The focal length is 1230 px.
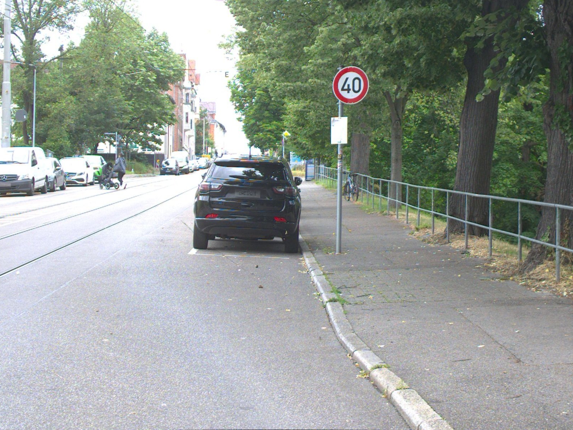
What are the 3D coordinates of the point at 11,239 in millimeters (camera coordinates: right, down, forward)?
(-4940, 437, 22029)

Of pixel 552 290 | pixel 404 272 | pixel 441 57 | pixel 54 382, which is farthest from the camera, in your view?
pixel 441 57

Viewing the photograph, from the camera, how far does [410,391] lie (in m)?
7.86

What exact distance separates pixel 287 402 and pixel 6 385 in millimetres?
1913

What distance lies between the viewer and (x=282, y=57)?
3539 cm

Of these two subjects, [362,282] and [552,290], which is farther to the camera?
[362,282]

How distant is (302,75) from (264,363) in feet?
81.8

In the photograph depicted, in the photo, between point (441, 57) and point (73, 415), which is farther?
point (441, 57)

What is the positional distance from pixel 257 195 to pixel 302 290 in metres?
5.41

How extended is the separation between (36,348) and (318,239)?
581 inches

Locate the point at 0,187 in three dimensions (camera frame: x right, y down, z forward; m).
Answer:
(-10.62, -1.00, 45.48)

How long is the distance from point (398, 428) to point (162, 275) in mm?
9139

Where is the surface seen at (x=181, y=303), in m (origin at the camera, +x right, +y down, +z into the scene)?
(-1.12, 0.94, 13.07)

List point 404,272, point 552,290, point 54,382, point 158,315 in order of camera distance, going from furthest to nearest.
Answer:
point 404,272, point 552,290, point 158,315, point 54,382

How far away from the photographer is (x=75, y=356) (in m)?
9.55

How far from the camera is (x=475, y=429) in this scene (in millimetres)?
6613

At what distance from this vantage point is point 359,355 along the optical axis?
32.0 ft

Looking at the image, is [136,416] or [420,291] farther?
[420,291]

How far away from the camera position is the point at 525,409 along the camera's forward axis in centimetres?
716

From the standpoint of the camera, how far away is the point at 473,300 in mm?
12870

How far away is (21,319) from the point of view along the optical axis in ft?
38.1

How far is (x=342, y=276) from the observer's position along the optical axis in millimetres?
16136

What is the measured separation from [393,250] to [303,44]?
47.2ft
